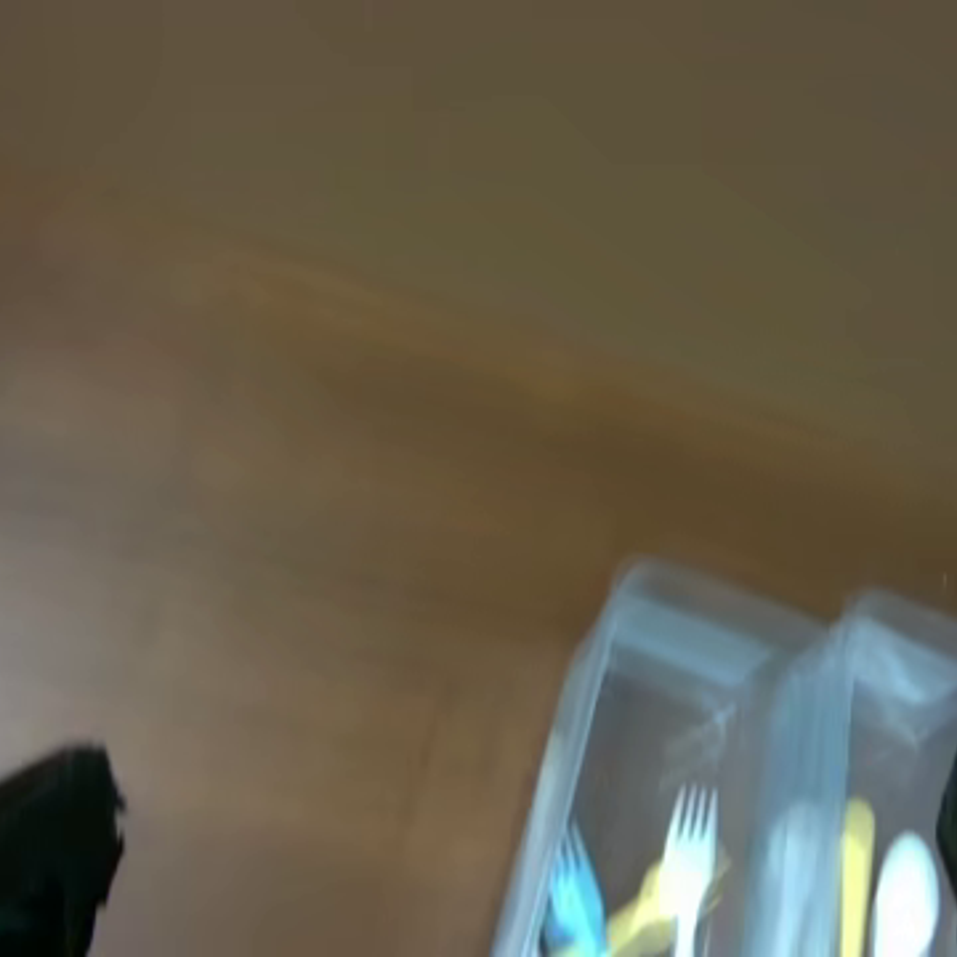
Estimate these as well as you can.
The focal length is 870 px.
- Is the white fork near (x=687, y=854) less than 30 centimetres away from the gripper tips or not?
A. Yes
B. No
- B
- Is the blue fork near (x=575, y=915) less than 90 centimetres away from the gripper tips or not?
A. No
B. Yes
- B
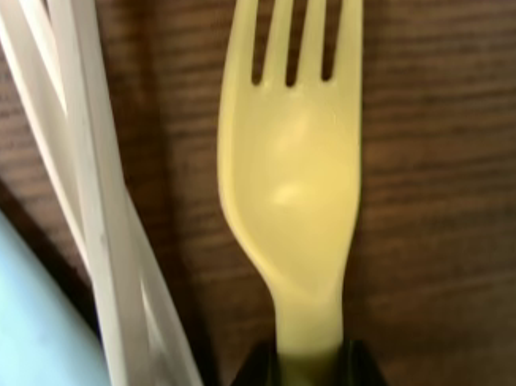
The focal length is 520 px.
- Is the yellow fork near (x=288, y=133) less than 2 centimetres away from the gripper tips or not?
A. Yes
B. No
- B
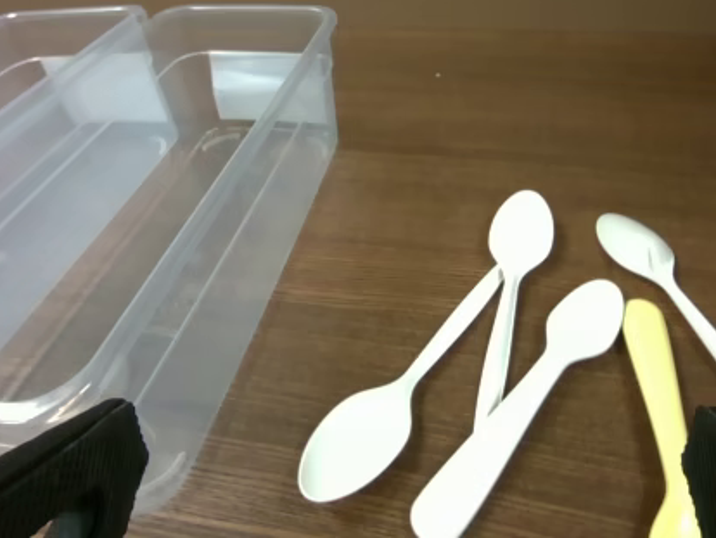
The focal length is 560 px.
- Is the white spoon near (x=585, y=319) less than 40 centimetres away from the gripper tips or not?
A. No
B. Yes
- B
